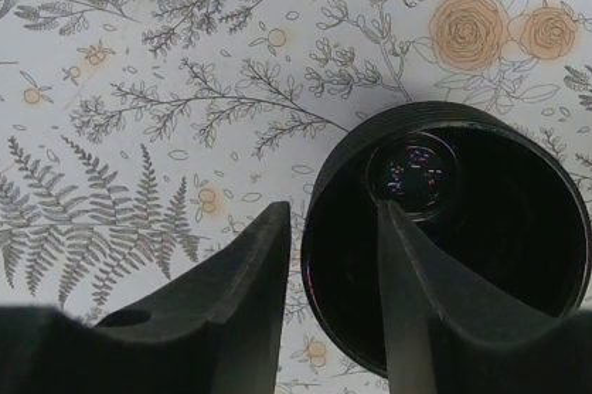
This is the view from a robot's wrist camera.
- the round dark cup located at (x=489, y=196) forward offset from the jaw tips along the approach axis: 4.6 centimeters
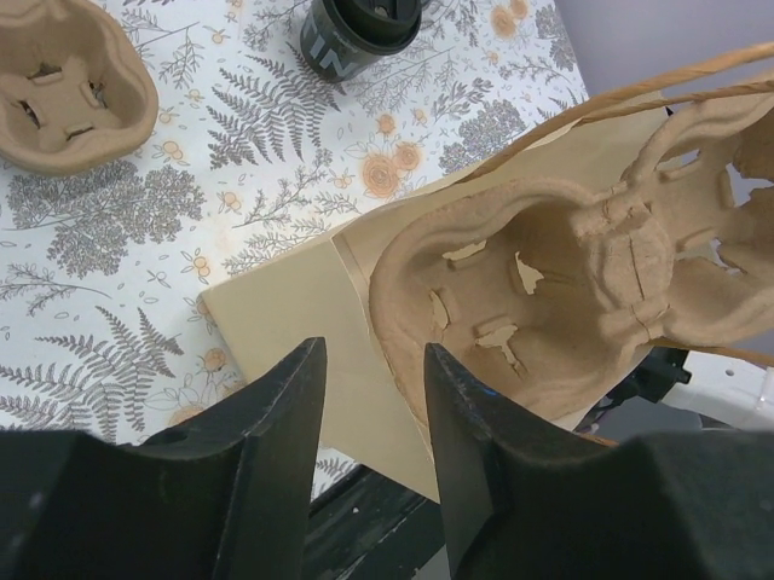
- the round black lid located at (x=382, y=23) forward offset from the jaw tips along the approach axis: 30.7 centimeters
